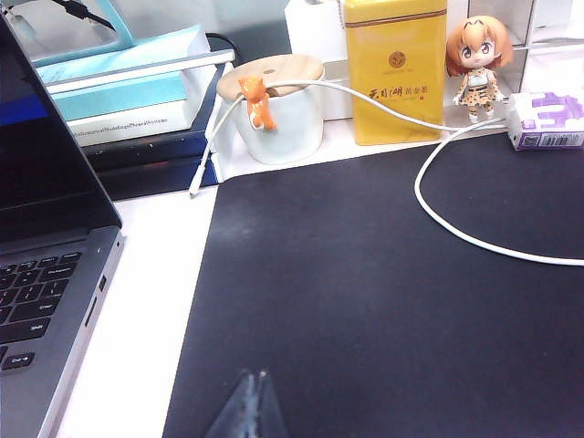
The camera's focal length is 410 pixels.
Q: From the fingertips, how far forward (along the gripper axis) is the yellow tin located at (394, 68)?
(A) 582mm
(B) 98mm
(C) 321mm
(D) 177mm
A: (C) 321mm
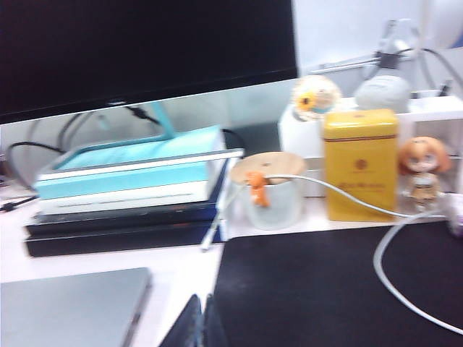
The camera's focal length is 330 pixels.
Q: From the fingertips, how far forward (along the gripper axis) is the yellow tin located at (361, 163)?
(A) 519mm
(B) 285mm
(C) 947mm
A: (B) 285mm
